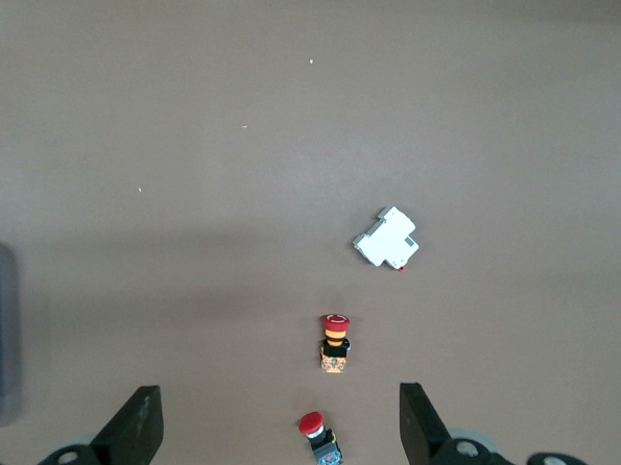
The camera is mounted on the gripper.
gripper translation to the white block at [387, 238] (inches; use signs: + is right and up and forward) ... (4.9, 0.9, 15.5)
